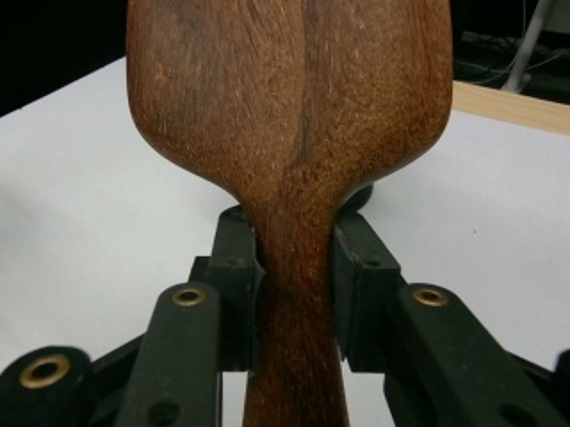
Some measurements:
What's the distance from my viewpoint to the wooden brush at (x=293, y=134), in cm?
8.3 cm
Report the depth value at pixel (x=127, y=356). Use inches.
2.6 in
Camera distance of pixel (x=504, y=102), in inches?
17.2 in
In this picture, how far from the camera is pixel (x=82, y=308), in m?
0.253 m
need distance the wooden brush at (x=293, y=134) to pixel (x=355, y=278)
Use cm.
3.3 cm
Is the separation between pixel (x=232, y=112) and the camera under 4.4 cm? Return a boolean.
False
